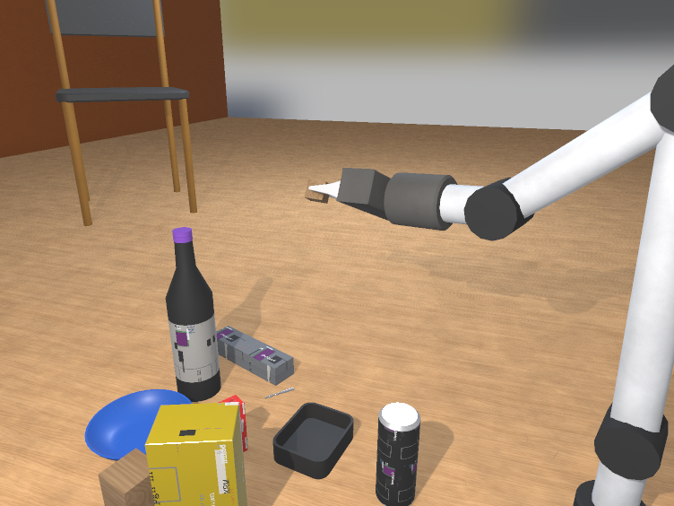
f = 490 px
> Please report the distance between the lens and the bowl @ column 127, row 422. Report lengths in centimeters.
80
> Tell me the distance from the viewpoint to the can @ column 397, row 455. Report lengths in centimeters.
61
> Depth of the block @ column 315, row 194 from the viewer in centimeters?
77
